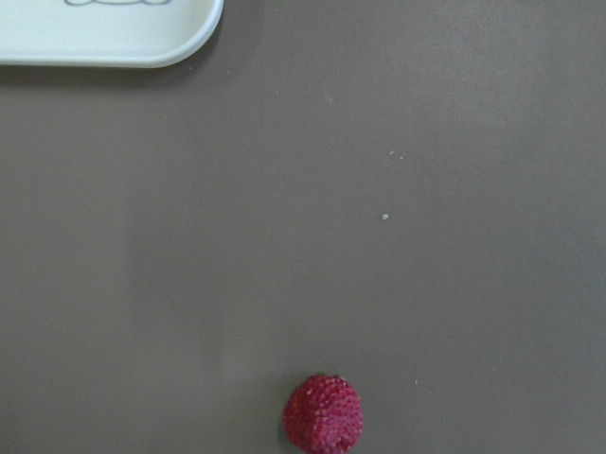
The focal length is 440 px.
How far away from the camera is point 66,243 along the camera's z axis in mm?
240

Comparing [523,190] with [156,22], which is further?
[156,22]

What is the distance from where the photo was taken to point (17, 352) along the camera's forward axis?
239 mm

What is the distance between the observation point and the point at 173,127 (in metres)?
0.237

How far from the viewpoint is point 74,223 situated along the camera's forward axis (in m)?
0.241

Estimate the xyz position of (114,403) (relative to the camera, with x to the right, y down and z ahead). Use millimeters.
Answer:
(-100, 94, 230)

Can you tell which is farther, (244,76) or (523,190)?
(244,76)

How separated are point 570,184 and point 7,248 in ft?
0.977

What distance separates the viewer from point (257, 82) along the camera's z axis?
23.2cm

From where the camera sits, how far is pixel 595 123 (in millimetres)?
206

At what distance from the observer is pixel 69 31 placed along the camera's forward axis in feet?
0.816

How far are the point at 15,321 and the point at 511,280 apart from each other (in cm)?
26.3

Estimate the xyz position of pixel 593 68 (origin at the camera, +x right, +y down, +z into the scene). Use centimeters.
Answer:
(13.9, -7.5, 20.8)

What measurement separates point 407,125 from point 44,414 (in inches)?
9.69

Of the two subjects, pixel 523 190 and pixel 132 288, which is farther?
pixel 132 288

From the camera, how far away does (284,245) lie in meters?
0.224

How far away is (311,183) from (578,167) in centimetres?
12.7

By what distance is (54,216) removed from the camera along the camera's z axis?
0.796ft

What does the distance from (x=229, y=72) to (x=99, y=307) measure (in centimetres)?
14.5

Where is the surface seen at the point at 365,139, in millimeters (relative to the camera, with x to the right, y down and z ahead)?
(32, -44, 224)

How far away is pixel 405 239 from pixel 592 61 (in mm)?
123
